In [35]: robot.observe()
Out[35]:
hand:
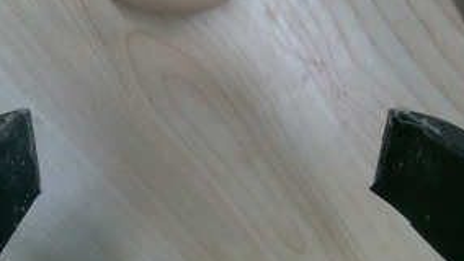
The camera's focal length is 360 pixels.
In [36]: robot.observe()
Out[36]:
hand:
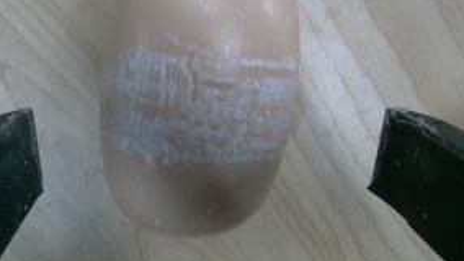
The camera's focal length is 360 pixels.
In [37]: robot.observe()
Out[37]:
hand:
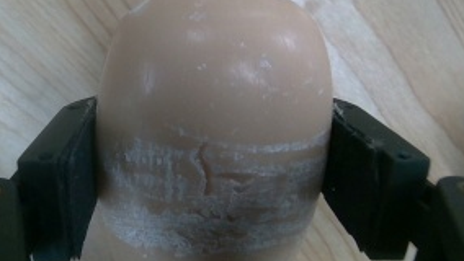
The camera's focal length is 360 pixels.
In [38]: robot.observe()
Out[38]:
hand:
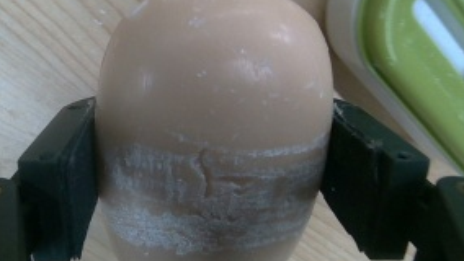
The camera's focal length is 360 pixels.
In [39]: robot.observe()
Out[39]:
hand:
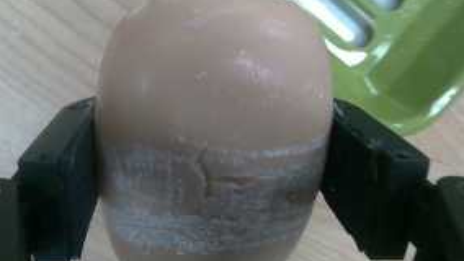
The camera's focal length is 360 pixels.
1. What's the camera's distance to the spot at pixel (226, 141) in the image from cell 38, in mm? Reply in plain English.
The depth is 69 mm.
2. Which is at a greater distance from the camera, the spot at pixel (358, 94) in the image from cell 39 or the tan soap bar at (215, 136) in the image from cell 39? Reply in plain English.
The spot at pixel (358, 94) in the image from cell 39 is more distant.
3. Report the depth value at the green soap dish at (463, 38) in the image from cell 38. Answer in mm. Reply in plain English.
It's roughly 134 mm from the lens.
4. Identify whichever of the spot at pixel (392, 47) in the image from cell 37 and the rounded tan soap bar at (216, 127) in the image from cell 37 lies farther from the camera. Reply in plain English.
That would be the spot at pixel (392, 47) in the image from cell 37.
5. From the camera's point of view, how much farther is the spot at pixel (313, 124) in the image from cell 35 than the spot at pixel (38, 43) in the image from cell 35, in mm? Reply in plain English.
Just about 31 mm.
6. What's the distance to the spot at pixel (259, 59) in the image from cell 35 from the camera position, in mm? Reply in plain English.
It's about 143 mm away.
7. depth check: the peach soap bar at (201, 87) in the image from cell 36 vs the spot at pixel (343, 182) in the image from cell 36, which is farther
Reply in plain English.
It's the spot at pixel (343, 182) in the image from cell 36.
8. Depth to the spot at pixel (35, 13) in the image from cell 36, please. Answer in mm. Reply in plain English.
I'd estimate 106 mm.
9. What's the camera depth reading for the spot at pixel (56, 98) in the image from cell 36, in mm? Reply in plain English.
Maybe 114 mm.
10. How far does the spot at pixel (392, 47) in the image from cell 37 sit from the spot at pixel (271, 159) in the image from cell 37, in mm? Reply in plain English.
Close to 62 mm.
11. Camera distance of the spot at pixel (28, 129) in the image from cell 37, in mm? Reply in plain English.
I'd say 102 mm.
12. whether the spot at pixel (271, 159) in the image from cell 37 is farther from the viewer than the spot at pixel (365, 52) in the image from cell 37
No
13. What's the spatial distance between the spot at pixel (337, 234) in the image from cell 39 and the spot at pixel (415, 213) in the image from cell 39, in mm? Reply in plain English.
Just about 124 mm.
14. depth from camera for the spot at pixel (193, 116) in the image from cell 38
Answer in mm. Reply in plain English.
Close to 67 mm.
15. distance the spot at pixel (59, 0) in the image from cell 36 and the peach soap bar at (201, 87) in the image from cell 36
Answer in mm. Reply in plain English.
About 63 mm apart.
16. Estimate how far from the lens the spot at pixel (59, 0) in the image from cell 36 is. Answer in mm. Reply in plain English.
Estimated at 106 mm.
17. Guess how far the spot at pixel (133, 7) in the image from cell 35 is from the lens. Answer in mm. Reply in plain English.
127 mm.
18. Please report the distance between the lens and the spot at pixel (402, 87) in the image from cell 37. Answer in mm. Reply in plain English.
It's about 115 mm away.
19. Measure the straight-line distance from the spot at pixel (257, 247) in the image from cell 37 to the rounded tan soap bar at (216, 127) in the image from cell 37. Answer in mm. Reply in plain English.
Somewhere around 30 mm.
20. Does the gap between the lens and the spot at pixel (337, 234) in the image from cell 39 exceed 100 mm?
Yes
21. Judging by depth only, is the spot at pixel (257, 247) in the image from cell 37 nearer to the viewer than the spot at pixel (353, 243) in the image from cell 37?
Yes
